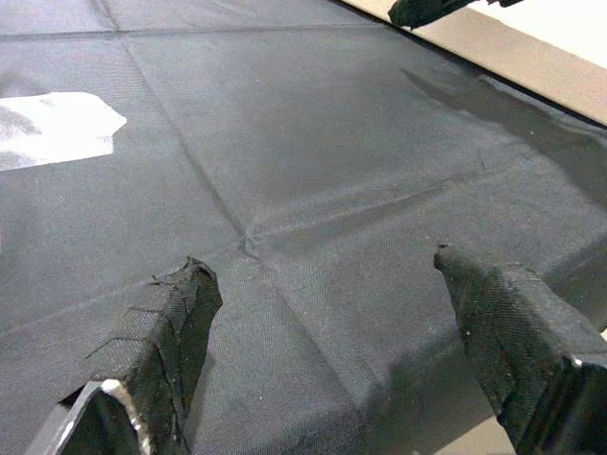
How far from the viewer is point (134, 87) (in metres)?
0.259

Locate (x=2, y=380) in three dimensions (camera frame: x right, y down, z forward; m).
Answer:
(-0.101, 0.051, 0.129)

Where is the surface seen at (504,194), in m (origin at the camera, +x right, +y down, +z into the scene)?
(0.127, -0.021, 0.242)

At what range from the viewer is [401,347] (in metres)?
0.161

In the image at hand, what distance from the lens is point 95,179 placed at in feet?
0.635

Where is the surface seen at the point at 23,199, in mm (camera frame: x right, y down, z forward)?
(-130, -13, 179)

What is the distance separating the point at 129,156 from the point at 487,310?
0.634 ft

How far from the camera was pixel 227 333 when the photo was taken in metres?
0.151

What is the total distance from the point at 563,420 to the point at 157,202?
0.178m

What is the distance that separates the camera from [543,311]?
0.224ft

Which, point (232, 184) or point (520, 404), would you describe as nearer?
point (520, 404)

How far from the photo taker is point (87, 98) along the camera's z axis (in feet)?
0.783

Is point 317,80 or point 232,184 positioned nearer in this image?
point 232,184

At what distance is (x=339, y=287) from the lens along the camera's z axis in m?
0.173

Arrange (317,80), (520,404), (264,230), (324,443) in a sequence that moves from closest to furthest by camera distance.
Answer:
1. (520,404)
2. (324,443)
3. (264,230)
4. (317,80)

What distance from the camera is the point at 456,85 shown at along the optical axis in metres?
0.343

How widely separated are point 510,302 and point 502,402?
1.9cm

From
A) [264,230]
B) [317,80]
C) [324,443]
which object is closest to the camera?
[324,443]

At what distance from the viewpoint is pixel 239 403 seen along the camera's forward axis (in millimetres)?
135

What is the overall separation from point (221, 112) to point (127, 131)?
0.060 metres

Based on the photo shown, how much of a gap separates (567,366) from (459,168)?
213 millimetres

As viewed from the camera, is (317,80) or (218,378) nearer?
(218,378)

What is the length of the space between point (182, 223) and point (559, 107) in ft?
1.146
